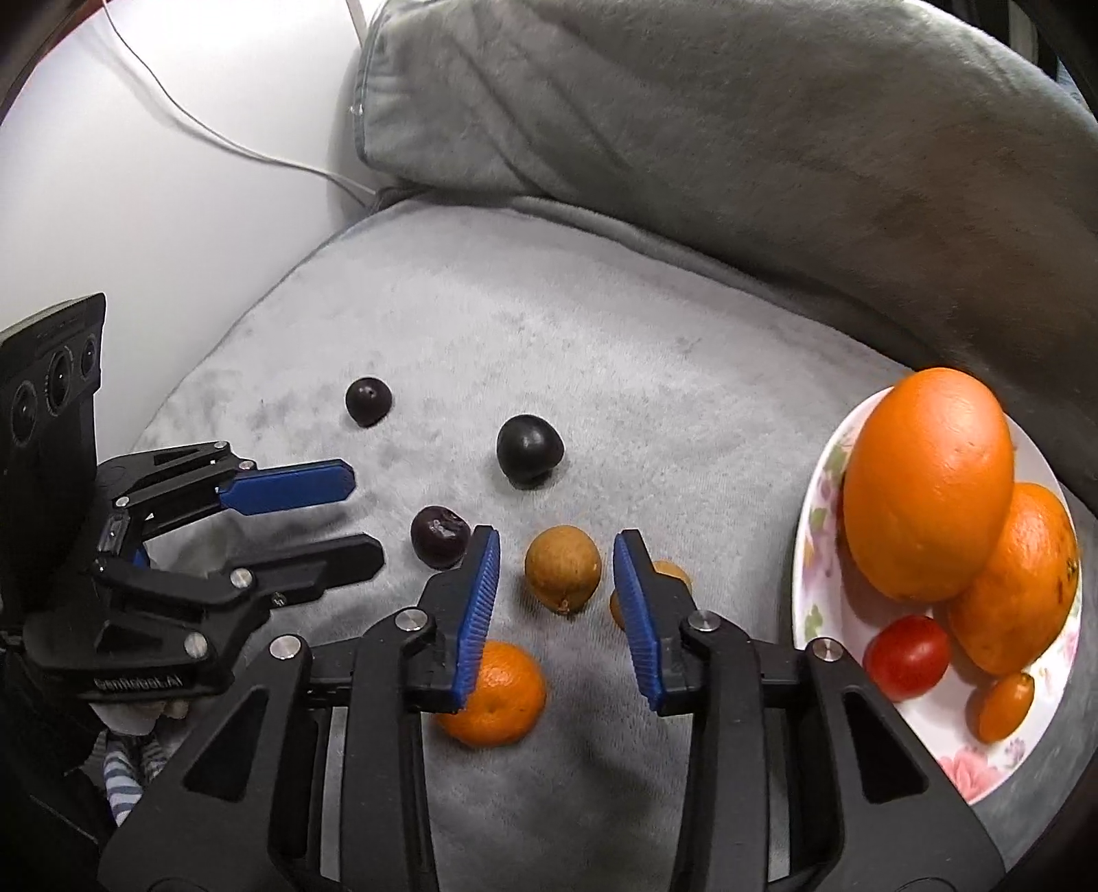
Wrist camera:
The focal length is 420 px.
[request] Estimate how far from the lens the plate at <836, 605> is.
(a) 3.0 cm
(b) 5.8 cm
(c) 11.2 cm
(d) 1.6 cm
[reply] (c) 11.2 cm
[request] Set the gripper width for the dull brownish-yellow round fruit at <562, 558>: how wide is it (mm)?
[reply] 27 mm
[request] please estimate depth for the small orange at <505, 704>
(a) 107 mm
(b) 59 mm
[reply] (a) 107 mm
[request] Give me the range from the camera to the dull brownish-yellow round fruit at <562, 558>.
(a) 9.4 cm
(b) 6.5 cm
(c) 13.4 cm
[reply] (c) 13.4 cm
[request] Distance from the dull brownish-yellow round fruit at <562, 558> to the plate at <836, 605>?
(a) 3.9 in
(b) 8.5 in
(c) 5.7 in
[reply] (a) 3.9 in
